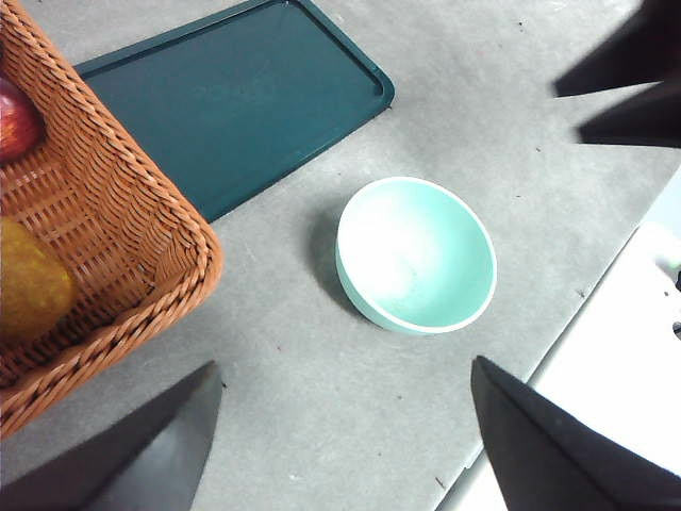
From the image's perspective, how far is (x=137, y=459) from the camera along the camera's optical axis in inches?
3.22

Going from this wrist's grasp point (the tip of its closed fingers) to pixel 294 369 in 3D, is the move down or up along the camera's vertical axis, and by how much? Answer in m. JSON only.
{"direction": "down", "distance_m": 0.048}

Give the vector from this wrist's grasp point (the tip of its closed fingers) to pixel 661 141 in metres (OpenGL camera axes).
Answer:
(0.102, 0.068, -0.037)

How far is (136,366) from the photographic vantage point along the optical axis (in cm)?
30.2

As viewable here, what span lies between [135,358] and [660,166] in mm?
582

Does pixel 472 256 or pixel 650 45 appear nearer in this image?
pixel 650 45

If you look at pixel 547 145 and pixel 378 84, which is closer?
pixel 378 84

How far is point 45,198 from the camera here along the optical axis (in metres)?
0.320

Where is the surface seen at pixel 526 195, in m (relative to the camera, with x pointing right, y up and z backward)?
(0.174, 0.060, -0.474)

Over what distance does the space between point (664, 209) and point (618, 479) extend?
55.8cm

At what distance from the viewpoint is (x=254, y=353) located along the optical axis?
328mm

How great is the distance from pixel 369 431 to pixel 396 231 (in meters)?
0.163

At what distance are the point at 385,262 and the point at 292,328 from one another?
9.7cm

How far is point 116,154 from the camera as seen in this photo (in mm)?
296

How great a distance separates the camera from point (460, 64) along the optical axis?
20.93 inches

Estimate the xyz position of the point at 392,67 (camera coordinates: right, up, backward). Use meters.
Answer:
(0.045, 0.193, -0.496)

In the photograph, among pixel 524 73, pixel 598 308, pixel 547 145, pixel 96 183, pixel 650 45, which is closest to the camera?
pixel 650 45

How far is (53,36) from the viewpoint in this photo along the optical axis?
15.29 inches

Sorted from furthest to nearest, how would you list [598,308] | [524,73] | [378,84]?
[524,73] > [378,84] > [598,308]

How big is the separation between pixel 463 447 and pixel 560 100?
16.31 inches

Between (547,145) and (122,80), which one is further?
(547,145)

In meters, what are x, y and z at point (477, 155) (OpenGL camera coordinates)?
(0.127, 0.099, -0.477)

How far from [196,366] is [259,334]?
0.149ft

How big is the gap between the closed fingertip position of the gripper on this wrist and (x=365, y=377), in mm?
228

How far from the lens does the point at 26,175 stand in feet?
1.058

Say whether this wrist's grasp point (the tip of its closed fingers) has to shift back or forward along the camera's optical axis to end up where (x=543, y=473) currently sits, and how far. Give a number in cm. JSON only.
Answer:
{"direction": "back", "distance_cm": 3.8}

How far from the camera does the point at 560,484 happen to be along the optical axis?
0.262ft
